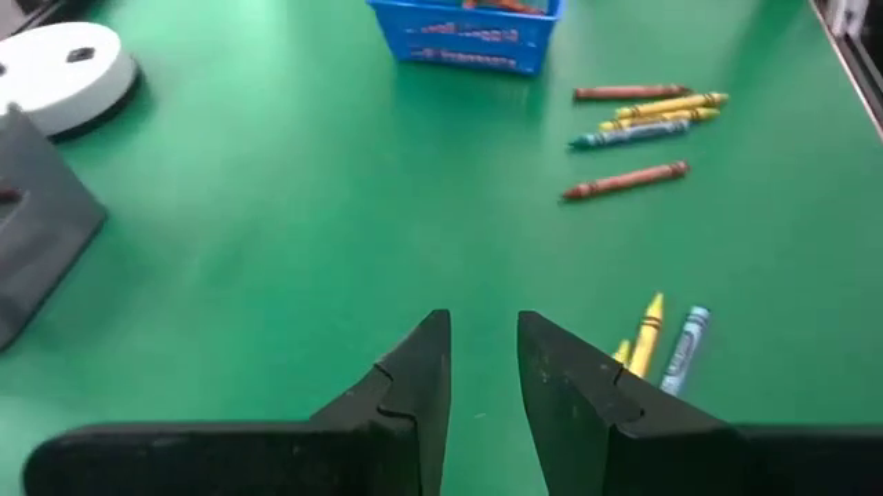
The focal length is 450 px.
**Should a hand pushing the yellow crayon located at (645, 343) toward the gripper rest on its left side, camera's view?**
no

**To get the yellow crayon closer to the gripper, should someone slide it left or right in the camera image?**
left

